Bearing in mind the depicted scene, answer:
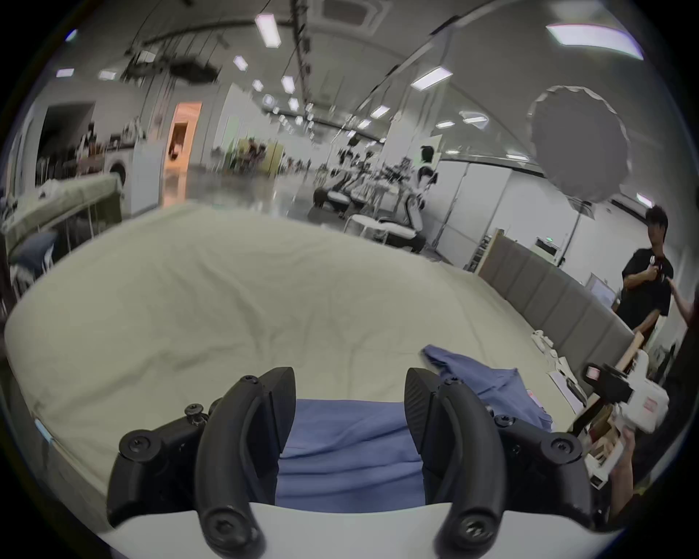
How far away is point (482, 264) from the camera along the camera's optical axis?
1268mm

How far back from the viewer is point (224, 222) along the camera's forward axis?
637mm

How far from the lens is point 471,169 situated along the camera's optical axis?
2.751m

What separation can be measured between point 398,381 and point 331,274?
0.343 metres

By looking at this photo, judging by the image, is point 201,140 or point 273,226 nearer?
point 273,226

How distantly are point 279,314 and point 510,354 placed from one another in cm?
72.0

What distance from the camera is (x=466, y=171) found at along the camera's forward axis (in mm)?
2865

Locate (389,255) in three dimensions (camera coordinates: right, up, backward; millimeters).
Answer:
(179, 112, -922)

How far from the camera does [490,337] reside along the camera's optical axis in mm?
590

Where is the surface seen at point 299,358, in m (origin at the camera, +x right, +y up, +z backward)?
(-0.079, -0.124, -0.306)

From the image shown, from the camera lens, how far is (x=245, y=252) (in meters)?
0.517

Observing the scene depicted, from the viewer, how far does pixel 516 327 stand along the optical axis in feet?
2.432

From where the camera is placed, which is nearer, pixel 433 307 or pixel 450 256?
pixel 433 307

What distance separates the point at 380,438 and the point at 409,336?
0.267 metres

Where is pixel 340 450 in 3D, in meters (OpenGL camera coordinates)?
(-0.012, -0.205, -0.194)

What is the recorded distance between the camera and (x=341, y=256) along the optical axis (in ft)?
2.355

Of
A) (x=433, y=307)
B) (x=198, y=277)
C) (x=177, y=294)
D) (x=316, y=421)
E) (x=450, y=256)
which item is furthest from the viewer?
(x=450, y=256)

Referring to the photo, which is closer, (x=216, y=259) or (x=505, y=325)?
(x=216, y=259)

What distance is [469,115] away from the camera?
540.7 centimetres

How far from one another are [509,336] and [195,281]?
1.025 m

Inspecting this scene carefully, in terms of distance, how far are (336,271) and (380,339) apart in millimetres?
258

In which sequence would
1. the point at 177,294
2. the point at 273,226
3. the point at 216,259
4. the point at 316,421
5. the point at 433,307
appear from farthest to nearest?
the point at 273,226
the point at 433,307
the point at 216,259
the point at 177,294
the point at 316,421

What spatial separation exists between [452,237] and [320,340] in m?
3.344
